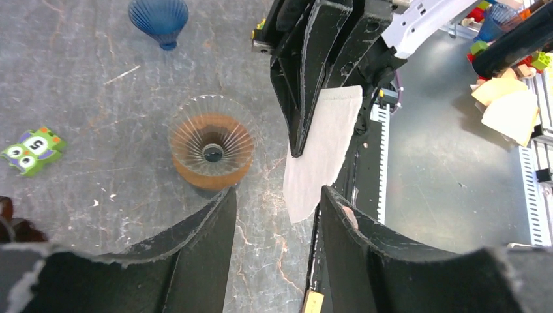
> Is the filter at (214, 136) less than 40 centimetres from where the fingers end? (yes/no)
yes
